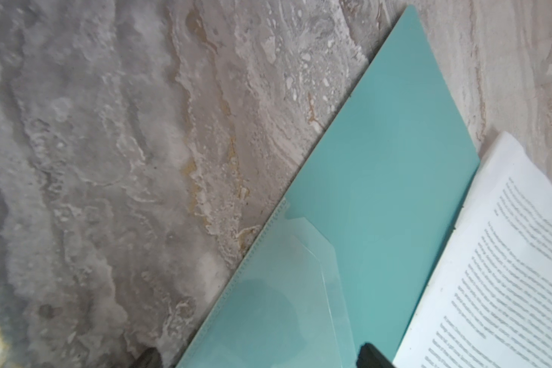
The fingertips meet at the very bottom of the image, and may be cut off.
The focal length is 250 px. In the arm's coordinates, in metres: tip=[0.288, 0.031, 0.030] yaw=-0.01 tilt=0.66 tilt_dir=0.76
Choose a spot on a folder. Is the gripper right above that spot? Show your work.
Folder: pixel (323, 290)
Going straight down, the gripper lands at: (233, 336)
Error right in the image ~ 0.052 m
Error up in the image ~ 0.011 m
Image right, in the arm's axes = (cos(yaw), sin(yaw)) = (cos(-0.01), sin(-0.01)) = (1.000, -0.010)
Image up, in the arm's axes = (-sin(yaw), cos(yaw)) = (0.010, 1.000)
Move = error right * image right + error up * image up = 0.052 * (1.000, -0.010) + 0.011 * (0.010, 1.000) = (0.052, 0.010) m
Goal = tip + move = (0.288, 0.031) + (0.052, 0.010) = (0.340, 0.041) m
Length of the move = sqrt(0.052**2 + 0.010**2) = 0.053 m
Lined up (within 0.02 m)? 0.053 >= 0.02, so no
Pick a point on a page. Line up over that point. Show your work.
Page: pixel (514, 348)
Going straight down, the gripper lands at: (233, 336)
Error right in the image ~ 0.236 m
Error up in the image ~ -0.055 m
Image right, in the arm's axes = (cos(yaw), sin(yaw)) = (cos(-0.01), sin(-0.01)) = (1.000, -0.010)
Image up, in the arm's axes = (-sin(yaw), cos(yaw)) = (0.010, 1.000)
Move = error right * image right + error up * image up = 0.236 * (1.000, -0.010) + (-0.055) * (0.010, 1.000) = (0.235, -0.057) m
Goal = tip + move = (0.288, 0.031) + (0.235, -0.057) = (0.523, -0.026) m
Length of the move = sqrt(0.235**2 + (-0.057)**2) = 0.242 m
Lined up already (within 0.02 m)? 0.242 >= 0.02, so no
